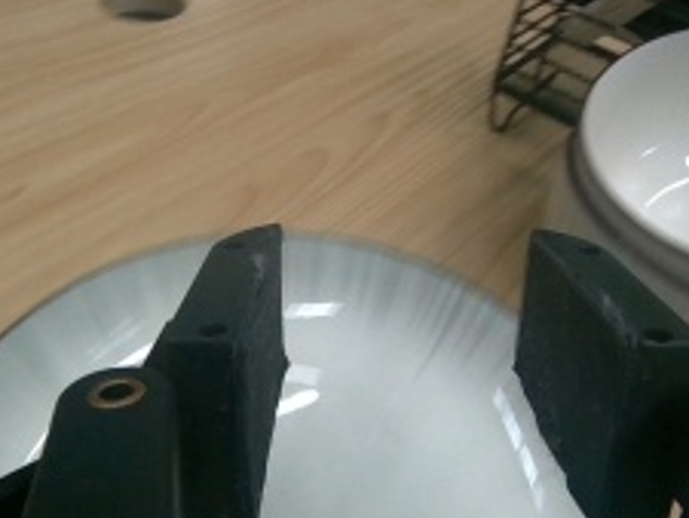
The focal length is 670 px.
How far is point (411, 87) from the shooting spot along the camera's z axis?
367 millimetres

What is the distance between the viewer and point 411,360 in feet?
0.708

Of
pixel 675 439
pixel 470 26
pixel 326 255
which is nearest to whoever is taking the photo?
pixel 675 439

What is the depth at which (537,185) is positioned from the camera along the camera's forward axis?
320 millimetres

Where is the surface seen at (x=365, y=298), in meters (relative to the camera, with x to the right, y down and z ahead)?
(0.007, 0.013, 0.217)

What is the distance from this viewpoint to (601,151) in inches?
8.26

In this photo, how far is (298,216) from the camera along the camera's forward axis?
282 millimetres

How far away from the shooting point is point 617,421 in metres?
0.066

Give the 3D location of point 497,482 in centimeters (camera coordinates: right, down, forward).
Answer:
(4.5, 6.6, 19.5)

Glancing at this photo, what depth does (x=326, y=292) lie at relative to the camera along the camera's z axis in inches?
8.55

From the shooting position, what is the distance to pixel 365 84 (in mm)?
364

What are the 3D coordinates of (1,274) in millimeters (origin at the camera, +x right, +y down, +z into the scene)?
(-124, 6, 239)

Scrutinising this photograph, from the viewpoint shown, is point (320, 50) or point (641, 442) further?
point (320, 50)

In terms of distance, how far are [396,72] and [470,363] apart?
21.8 cm

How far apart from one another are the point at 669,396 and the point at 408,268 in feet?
0.498

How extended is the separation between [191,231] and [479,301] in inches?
4.81

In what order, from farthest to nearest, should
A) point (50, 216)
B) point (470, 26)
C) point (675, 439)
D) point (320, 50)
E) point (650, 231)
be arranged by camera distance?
point (470, 26), point (320, 50), point (50, 216), point (650, 231), point (675, 439)

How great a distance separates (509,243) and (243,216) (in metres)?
0.115

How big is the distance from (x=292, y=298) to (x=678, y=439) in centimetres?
15.9

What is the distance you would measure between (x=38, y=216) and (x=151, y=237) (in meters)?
0.046

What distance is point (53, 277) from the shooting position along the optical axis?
241mm

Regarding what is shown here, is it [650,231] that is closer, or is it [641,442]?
[641,442]

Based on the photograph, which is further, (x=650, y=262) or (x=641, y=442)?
(x=650, y=262)
